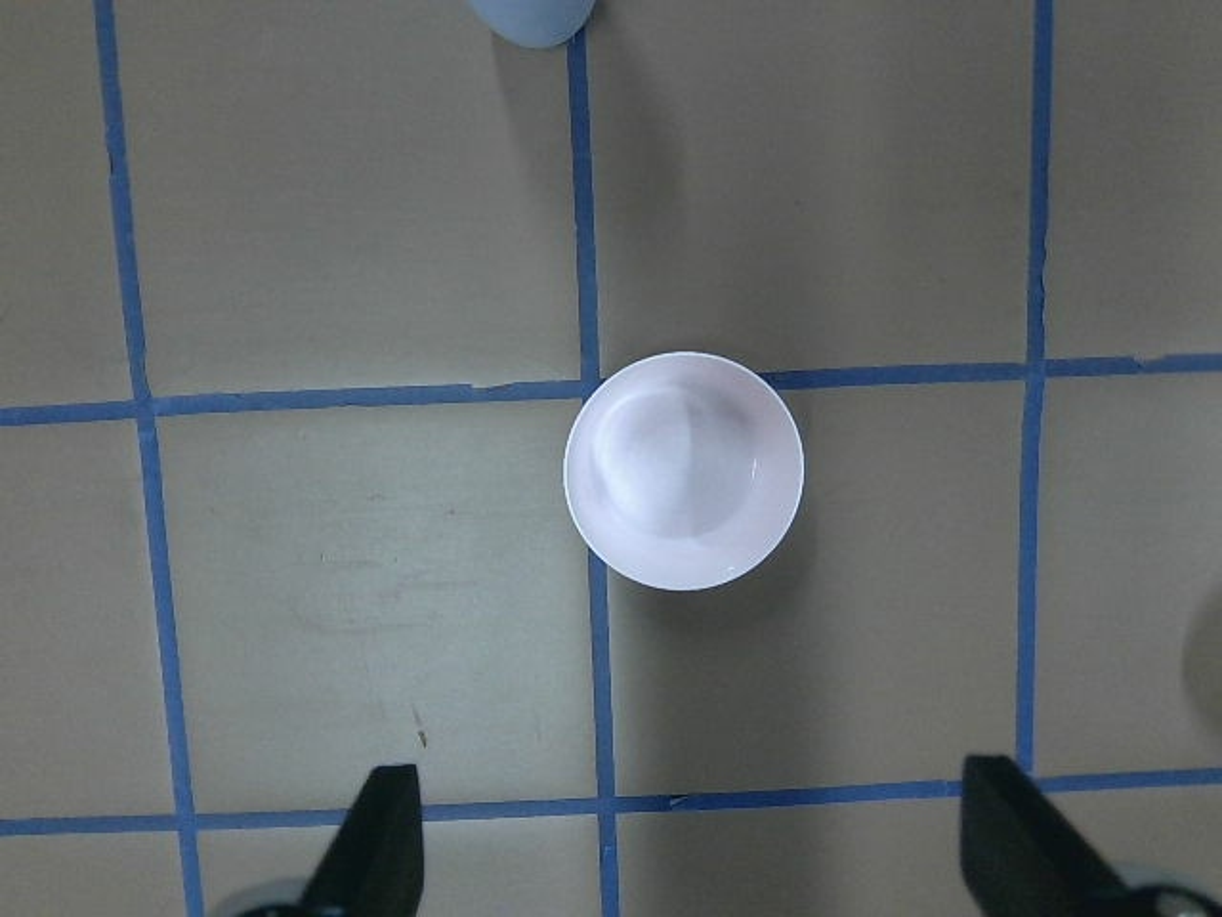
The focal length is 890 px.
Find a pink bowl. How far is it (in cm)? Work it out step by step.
Pixel: (684, 469)
Endpoints: (564, 471), (806, 471)
Size in the image = 806 - 564 = 242 px
Real size: about 12.1 cm
Distance from the camera = focal length * real size / size in the image = 890 * 12.1 / 242 = 44.5 cm
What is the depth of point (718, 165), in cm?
45.9
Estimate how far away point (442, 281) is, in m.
0.465
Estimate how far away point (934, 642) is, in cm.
49.4
